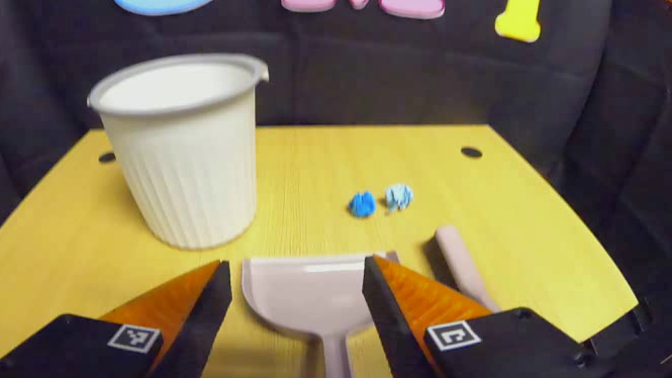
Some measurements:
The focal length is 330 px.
the spot at (326, 55) depth	57.6 cm.
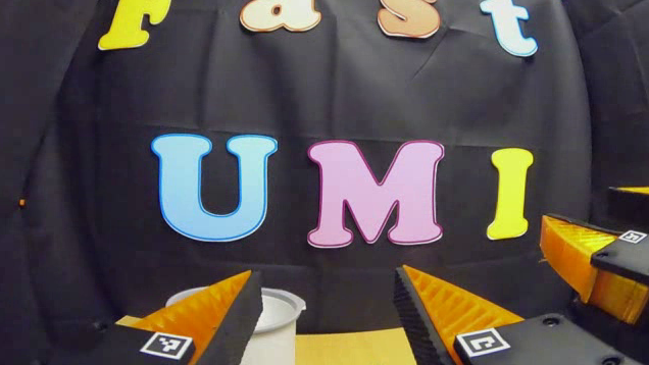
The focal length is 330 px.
the spot at (79, 123) depth	76.2 cm.
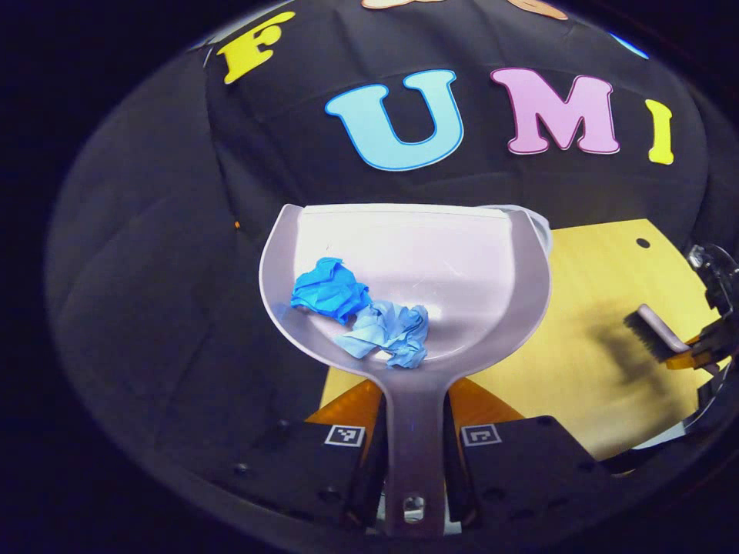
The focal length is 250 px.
the spot at (367, 435) depth	7.3 cm.
